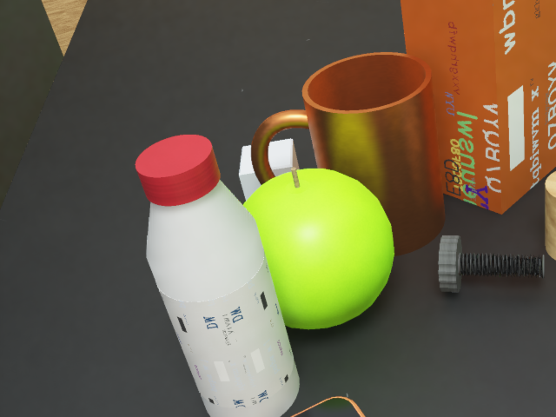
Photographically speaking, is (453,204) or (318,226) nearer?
(318,226)

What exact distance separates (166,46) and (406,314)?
46.4 centimetres

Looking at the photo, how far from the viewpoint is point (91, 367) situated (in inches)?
15.48

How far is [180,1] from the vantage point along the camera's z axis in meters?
0.854

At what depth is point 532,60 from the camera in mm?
394

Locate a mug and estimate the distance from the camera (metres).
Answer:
[373,137], 0.372 metres

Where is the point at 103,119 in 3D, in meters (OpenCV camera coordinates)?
(-0.149, -0.076, 0.639)

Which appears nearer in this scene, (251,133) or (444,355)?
(444,355)

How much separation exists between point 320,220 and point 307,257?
18mm

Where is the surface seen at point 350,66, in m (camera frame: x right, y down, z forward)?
(0.041, -0.080, 0.419)

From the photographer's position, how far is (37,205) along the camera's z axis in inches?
21.36

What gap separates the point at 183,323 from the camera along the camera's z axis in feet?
1.006

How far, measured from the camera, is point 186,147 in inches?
11.27

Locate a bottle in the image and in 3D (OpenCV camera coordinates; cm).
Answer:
(215, 282), at (-2.4, 2.9, 29.0)

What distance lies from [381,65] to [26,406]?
262 millimetres

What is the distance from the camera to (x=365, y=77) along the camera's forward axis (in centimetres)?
42.4

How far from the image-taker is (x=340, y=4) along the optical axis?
2.439 feet

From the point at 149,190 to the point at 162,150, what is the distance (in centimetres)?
1.8

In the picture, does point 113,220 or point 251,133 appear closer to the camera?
point 113,220
